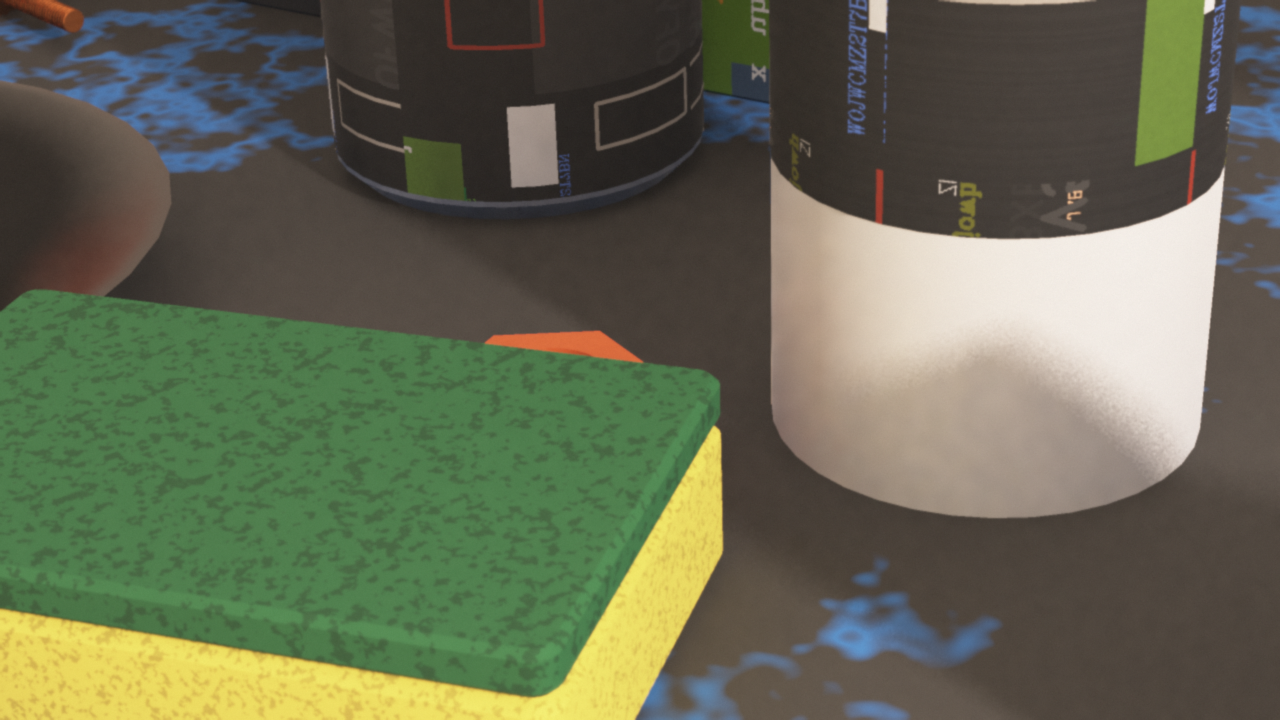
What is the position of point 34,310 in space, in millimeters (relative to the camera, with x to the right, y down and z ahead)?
(-80, -7, 301)

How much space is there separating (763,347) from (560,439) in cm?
8.3

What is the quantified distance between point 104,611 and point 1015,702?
0.10m

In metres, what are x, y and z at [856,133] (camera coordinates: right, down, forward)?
(0.027, -0.028, 0.283)

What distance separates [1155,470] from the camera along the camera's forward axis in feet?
1.00

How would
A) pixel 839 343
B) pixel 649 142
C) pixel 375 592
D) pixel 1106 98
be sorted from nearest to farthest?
pixel 375 592, pixel 1106 98, pixel 839 343, pixel 649 142

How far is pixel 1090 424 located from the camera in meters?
0.29

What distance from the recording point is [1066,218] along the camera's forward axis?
0.28 metres

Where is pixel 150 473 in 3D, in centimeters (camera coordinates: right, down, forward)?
(-5.6, 1.3, 26.3)

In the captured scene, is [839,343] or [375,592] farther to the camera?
[839,343]

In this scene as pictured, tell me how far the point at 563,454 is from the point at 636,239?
12.0cm

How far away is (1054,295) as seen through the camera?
0.934ft

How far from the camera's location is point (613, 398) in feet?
0.90

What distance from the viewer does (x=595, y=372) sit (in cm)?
28.1

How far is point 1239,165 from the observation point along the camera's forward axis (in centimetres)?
39.9

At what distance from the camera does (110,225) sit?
1.171 feet

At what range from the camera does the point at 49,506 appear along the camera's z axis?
0.843 ft

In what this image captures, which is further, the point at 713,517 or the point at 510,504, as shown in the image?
the point at 713,517

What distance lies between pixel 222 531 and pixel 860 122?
92 mm

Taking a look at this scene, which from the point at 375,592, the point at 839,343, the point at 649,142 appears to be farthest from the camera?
the point at 649,142

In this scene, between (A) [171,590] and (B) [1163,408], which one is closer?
(A) [171,590]

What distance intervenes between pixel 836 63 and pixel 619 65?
10.1 cm

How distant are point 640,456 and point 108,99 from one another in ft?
0.71
